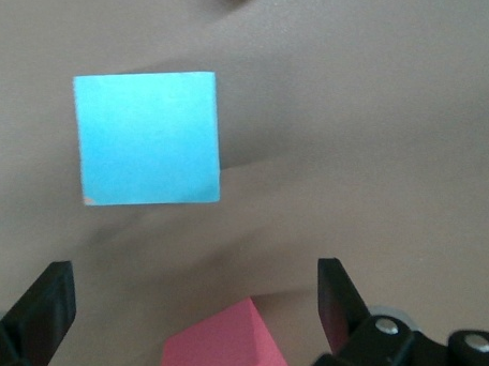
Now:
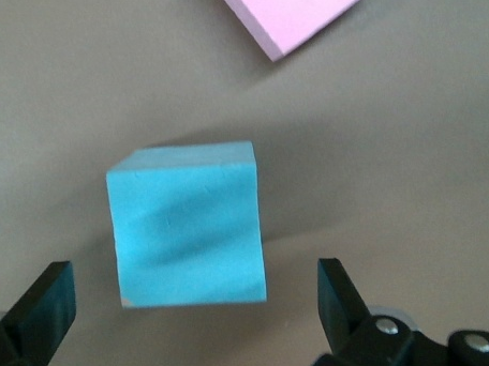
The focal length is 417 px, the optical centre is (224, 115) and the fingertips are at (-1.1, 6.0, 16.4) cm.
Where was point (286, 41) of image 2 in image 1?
out of view
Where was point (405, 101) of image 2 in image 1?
[359, 40]
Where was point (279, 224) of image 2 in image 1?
[238, 152]
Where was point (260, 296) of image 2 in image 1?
[213, 199]
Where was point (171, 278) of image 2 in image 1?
[131, 180]
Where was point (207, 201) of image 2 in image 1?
[167, 106]
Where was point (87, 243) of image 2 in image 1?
[57, 162]
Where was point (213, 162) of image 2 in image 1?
[175, 72]
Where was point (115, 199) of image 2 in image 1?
[81, 100]
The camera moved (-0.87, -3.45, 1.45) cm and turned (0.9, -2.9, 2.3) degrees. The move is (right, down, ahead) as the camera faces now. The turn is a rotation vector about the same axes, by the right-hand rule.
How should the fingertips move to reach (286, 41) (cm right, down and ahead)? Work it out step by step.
Match in image 1: out of view, so can't triangulate
Depth ~ 15.7 cm
Right of the camera = (x - centre x) * depth / focal length = (286 - 224) * 15.7 / 417 = 2.3 cm
Down from the camera = (y - centre y) * depth / focal length = (41 - 115) * 15.7 / 417 = -2.8 cm
From the fingertips = (right, down, depth) - fingertips = (2.3, -2.8, 15.7) - (-1.1, 6.0, 16.4) = (3.4, -8.8, -0.7) cm
Would closing now pinch that exact spot? no
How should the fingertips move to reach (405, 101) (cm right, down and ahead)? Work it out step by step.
Match in image 1: (359, 40)
Lens distortion: small
With the camera's turn undone = (359, 40) rotated by (-0.9, 2.9, -2.3) degrees = (379, 40)
Disparity in y = 40 - 101 = -61 px
Pixels from centre = 40 - 115 = -75 px
Depth = (focal length * move down - pixels from centre * move ahead) / disparity = (417 * (-3.45) - (-75) * 1.45) / (-61) = (-1438.65 - (-108.75)) / (-61) = -1329.9 / (-61) = 21.8 cm
Right of the camera = (x - centre x) * depth / focal length = (405 - 224) * 21.8 / 417 = 9.5 cm
Down from the camera = (y - centre y) * depth / focal length = (101 - 115) * 21.8 / 417 = -0.7 cm
From the fingertips = (right, down, depth) - fingertips = (9.5, -0.7, 21.8) - (-1.1, 6.0, 16.4) = (10.6, -6.7, 5.4) cm
Would closing now pinch that exact spot? no
